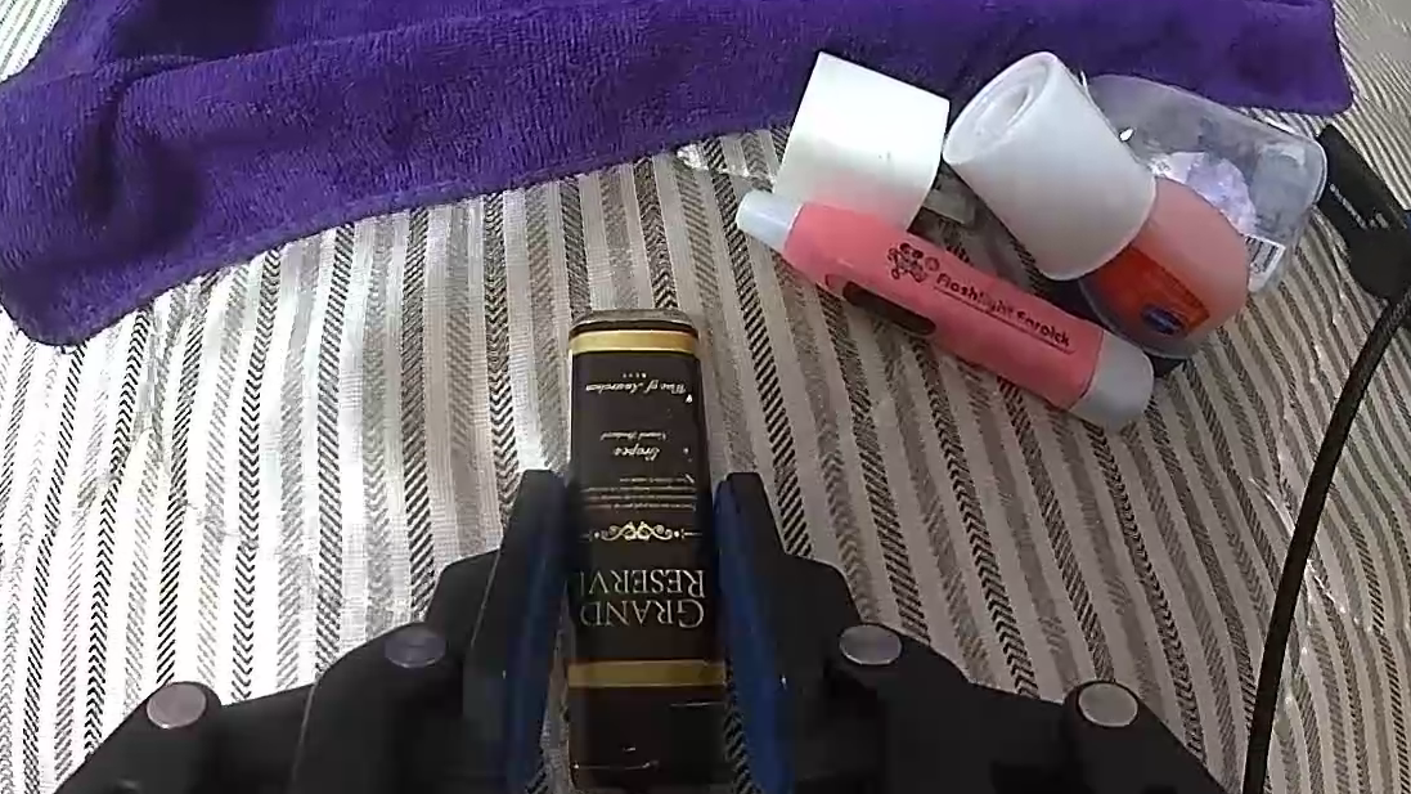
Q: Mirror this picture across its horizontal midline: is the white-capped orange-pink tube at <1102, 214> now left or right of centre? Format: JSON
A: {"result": "right"}
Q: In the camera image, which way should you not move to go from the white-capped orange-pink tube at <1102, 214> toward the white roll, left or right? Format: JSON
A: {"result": "right"}
